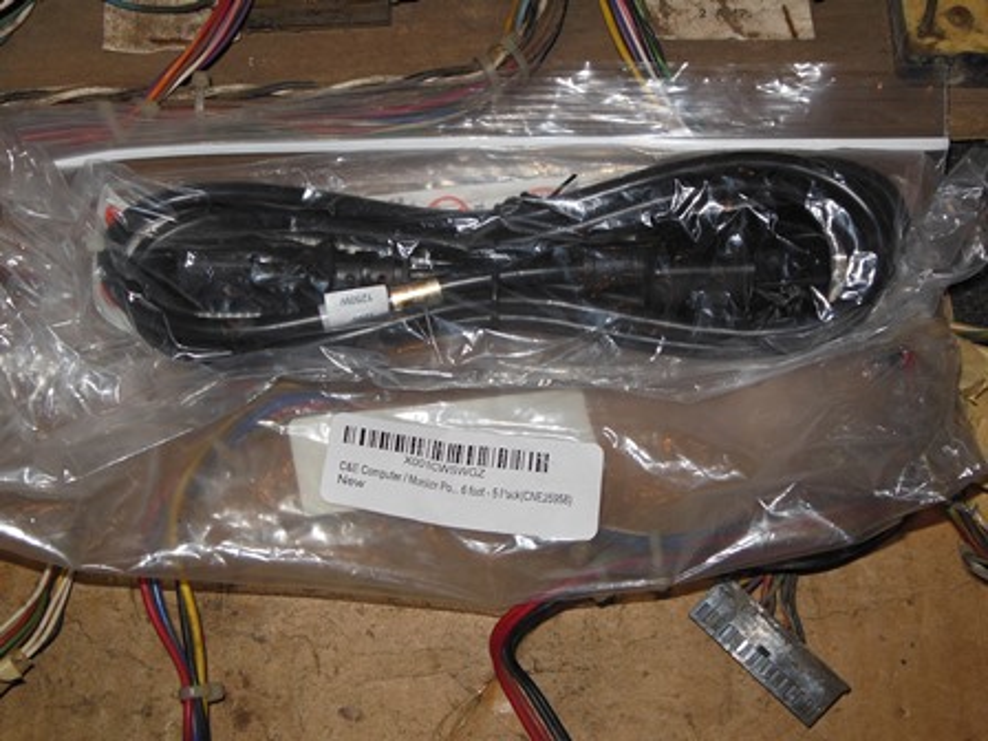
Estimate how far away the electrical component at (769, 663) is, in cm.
25.0
